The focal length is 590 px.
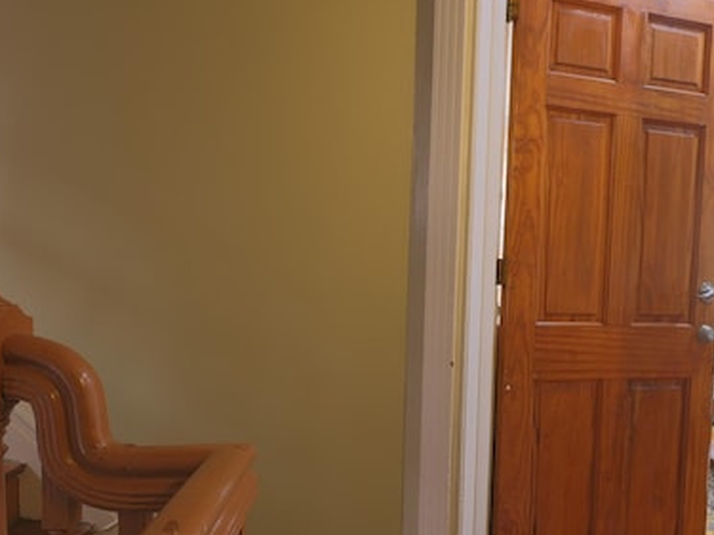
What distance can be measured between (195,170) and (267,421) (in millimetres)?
820

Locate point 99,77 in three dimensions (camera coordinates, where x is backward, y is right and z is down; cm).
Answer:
(-193, -81, -59)

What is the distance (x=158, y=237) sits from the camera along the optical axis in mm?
1892

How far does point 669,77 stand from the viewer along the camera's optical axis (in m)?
1.96

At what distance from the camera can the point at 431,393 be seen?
170 centimetres

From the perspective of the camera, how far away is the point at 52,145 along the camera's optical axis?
1.95 meters

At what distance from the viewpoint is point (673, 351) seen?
1922 millimetres

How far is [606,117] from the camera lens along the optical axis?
1.89 metres

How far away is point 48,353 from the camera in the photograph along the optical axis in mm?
727

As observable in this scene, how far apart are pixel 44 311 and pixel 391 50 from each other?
4.52ft

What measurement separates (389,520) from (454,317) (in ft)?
2.19

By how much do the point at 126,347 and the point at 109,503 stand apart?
1276 mm

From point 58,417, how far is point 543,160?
1.51 m

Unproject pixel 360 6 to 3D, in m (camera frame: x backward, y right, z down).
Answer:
(-1.82, 0.01, -0.76)

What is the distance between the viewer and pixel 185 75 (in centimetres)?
190

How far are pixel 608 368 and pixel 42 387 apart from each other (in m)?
1.67

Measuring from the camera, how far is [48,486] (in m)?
0.75

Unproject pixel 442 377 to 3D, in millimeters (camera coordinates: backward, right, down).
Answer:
(-1681, 249, 323)
